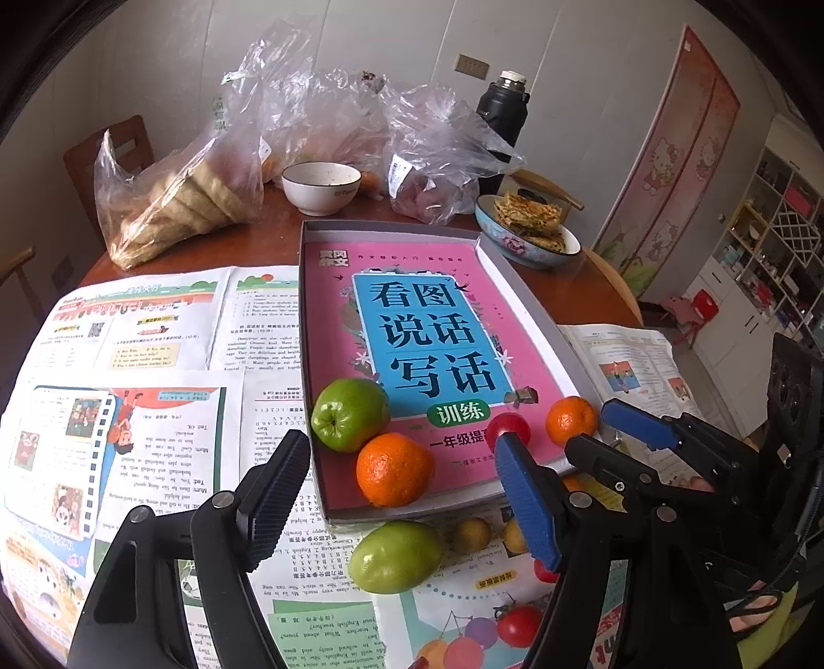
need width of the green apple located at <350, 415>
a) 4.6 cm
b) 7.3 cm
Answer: a) 4.6 cm
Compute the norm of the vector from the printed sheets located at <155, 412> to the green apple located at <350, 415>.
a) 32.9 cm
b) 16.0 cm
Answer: b) 16.0 cm
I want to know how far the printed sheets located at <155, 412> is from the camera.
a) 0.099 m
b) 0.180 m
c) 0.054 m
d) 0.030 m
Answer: b) 0.180 m
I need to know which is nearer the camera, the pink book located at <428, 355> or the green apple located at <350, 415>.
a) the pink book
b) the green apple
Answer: b) the green apple
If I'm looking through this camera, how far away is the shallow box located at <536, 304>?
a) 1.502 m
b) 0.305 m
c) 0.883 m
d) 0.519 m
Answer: b) 0.305 m
